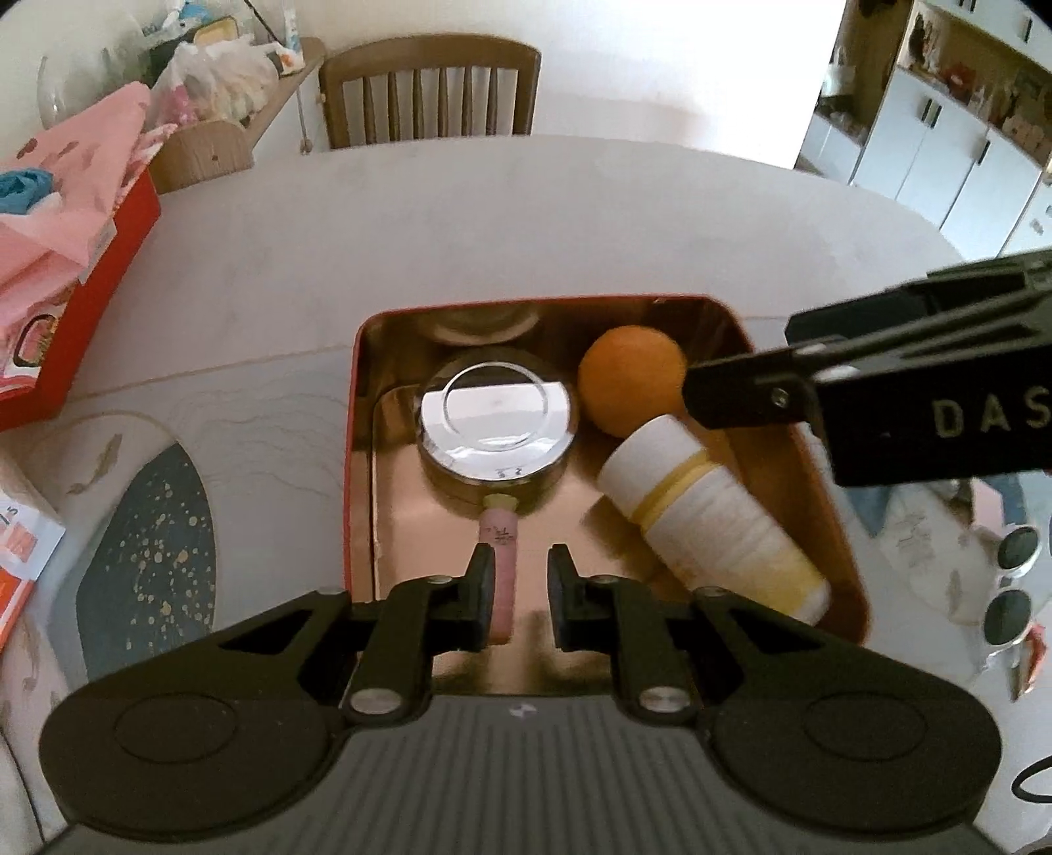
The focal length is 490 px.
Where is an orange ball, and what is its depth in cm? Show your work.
Position in the image: (627, 378)
Edges: (580, 399), (684, 356)
Apparent span = √((684 - 580)² + (399 - 356)²) = 113 px
Actual span ≈ 5.2 cm
Depth = focal length × actual span / apparent span = 490 × 5.2 / 113 = 22.5 cm
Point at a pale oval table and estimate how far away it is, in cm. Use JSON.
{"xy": [526, 218], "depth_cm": 36.9}
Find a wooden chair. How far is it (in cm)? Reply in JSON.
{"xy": [430, 55], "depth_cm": 77.1}
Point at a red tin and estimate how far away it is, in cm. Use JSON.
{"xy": [353, 421], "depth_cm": 17.7}
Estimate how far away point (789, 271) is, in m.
0.365
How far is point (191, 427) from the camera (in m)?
0.242
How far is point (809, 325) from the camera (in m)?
0.136
